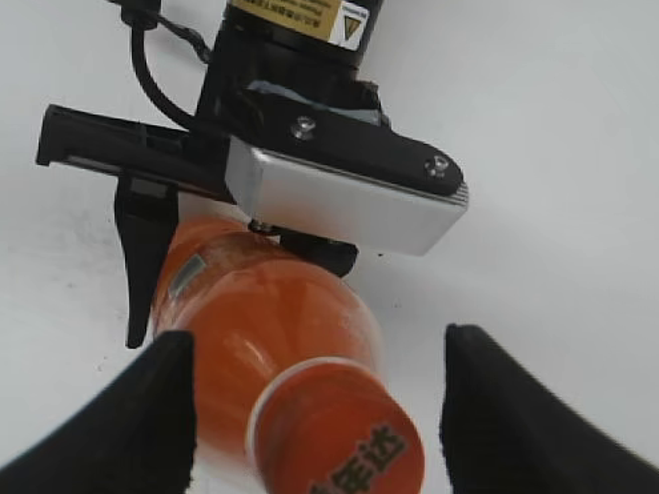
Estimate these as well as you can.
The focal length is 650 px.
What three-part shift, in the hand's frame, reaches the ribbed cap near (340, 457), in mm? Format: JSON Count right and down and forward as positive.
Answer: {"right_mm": 2, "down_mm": 6, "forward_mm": -14}
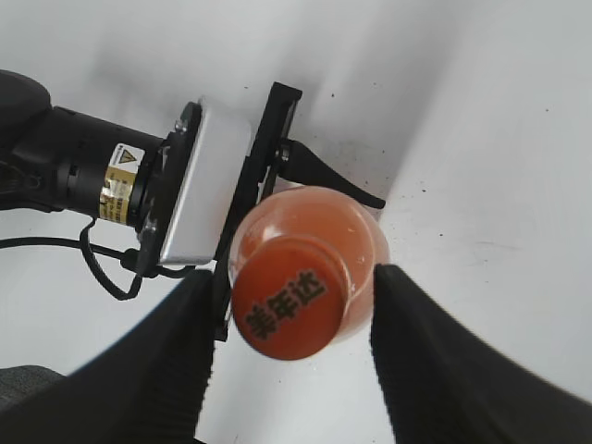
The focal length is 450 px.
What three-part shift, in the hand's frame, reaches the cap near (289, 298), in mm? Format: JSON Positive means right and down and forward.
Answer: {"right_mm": -1, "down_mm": -8, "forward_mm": -10}
